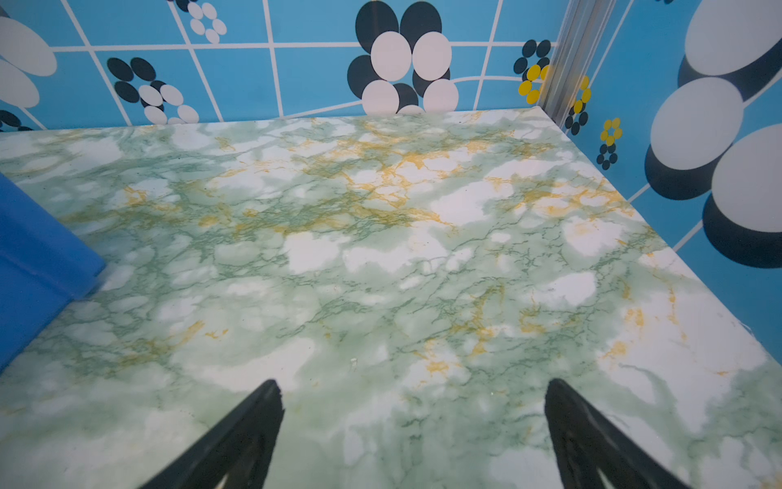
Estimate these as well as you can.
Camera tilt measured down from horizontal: 50°
